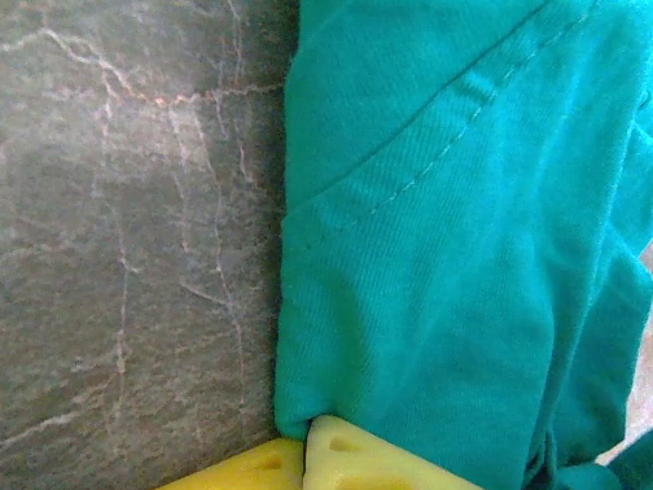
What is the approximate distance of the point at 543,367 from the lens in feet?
0.346

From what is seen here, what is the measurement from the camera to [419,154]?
0.075 m

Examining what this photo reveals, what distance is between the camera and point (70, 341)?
0.202 feet

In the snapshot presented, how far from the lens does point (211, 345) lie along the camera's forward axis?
0.252 feet

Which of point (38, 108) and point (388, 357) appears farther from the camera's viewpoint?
point (388, 357)

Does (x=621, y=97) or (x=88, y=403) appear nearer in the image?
(x=88, y=403)

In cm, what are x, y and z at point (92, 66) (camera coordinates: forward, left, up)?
(5.8, 2.7, 2.1)

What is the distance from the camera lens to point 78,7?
0.184ft

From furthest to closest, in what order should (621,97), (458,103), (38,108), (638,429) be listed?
(638,429) > (621,97) > (458,103) > (38,108)

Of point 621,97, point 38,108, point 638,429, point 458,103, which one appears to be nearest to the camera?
point 38,108

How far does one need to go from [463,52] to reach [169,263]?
0.170ft

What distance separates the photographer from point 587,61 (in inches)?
3.56

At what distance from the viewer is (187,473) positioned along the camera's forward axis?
0.078 metres

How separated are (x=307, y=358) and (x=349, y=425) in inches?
0.65

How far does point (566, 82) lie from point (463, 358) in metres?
0.051

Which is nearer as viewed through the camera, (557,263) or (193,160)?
(193,160)

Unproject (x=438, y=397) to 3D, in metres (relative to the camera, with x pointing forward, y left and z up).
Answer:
(0.096, -0.021, -0.029)

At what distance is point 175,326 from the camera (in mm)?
72

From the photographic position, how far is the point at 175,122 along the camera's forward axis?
67 millimetres

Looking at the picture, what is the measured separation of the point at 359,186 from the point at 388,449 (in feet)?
0.136

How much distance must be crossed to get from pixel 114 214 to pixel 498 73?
0.194 feet

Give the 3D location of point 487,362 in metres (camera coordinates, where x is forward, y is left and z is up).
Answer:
(0.099, -0.031, -0.023)

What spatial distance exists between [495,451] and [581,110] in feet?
0.225
